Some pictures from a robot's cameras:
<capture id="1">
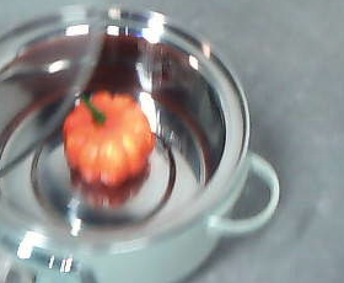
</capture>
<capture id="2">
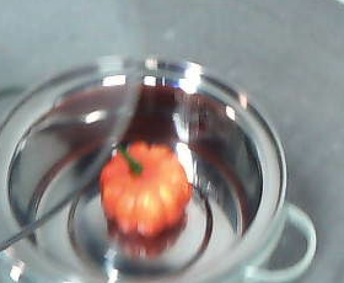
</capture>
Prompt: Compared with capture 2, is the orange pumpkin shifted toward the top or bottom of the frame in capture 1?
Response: top

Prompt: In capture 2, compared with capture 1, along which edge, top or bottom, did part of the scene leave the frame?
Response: bottom

